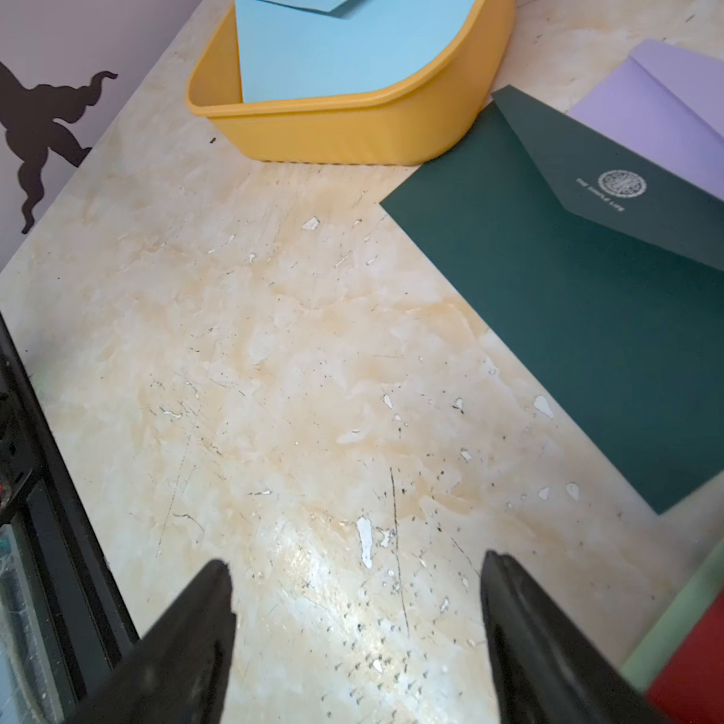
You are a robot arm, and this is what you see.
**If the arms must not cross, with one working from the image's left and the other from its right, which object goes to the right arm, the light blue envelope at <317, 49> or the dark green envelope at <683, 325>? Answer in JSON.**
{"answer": "the dark green envelope"}

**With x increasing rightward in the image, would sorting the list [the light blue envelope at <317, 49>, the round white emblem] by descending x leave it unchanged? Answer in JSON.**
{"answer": "no"}

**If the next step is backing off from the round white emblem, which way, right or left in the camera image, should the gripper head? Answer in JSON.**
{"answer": "left"}

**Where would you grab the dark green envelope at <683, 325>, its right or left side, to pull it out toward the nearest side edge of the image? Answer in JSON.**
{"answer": "right"}

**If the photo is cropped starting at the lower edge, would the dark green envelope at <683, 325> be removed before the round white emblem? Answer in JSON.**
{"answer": "yes"}

